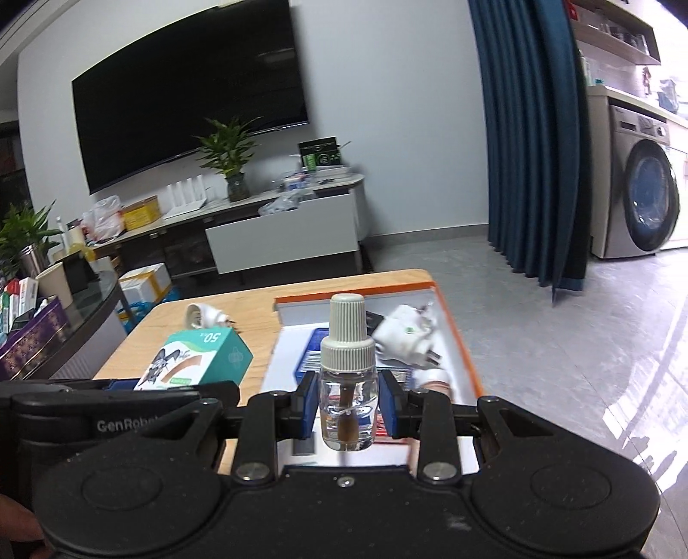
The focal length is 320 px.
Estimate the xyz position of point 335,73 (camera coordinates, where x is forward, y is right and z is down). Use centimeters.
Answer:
(128.8, -5.0, -113.1)

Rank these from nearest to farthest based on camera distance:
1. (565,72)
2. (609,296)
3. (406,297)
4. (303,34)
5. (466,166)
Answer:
(406,297) → (565,72) → (609,296) → (303,34) → (466,166)

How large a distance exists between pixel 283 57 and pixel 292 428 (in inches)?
65.32

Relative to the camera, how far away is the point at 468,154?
58.11 inches

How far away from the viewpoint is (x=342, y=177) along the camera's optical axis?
1.376 meters

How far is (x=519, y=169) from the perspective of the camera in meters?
1.098

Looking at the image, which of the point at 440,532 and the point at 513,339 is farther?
the point at 513,339

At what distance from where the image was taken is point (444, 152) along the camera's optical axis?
1.484 metres

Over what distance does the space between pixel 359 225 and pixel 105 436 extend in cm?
129.2

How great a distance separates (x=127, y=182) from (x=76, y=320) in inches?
55.49

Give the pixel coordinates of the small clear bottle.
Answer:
(347, 387)

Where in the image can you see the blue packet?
[312, 351]

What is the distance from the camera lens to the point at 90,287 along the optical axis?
0.677 metres

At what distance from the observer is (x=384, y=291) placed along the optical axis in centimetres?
43.9

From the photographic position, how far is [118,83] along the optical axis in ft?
3.688

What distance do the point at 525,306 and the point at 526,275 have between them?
24.2cm

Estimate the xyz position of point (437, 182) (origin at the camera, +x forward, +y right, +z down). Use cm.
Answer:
(157.4, 48.9, -64.0)

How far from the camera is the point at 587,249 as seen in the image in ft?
3.076

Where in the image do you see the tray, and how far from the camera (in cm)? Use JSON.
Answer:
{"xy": [457, 342], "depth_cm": 32.4}

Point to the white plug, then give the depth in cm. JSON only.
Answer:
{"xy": [406, 336], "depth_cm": 34.0}

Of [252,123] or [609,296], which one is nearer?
[609,296]
